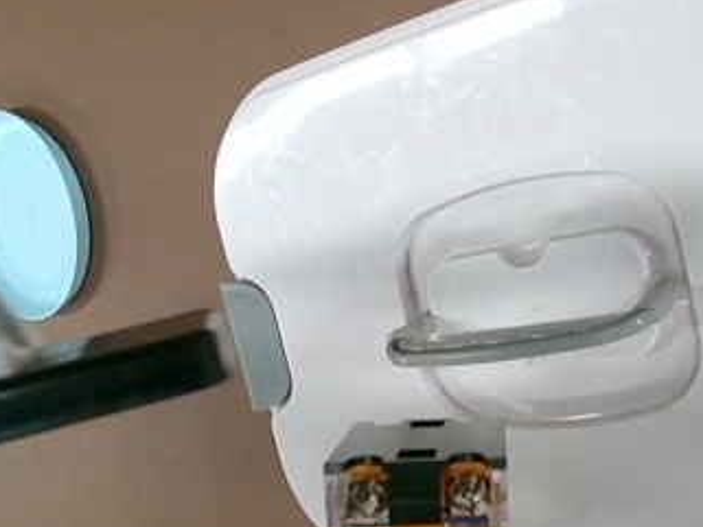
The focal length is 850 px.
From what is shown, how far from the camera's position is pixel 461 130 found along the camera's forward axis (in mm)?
327

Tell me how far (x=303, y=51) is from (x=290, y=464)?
27.8 cm

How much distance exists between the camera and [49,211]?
30.28 inches

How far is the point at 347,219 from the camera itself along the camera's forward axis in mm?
372

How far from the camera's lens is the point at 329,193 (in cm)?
37.4

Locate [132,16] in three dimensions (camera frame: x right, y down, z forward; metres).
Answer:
(-0.160, -0.185, 0.667)

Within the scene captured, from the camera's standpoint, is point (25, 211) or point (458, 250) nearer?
point (458, 250)

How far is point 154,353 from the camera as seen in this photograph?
196mm

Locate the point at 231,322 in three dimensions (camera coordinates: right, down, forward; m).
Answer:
(-0.057, 0.029, 0.424)

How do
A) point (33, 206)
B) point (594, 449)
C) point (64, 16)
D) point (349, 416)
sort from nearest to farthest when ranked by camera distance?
point (594, 449) → point (349, 416) → point (64, 16) → point (33, 206)

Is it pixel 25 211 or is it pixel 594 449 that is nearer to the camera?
pixel 594 449

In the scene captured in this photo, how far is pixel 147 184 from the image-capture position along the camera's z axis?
695 mm

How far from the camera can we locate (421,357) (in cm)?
32.5

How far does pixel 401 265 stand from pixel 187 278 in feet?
1.179

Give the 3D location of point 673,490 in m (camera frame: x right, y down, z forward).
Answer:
(0.120, 0.085, 0.301)

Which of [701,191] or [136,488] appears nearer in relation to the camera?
[701,191]

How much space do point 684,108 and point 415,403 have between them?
17.3 cm

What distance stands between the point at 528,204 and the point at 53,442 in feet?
2.219

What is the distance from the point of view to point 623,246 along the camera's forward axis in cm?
29.4

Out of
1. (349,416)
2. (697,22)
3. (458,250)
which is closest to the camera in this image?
(697,22)

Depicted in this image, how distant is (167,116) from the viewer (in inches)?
26.19

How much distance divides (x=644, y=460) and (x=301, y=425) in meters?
0.172
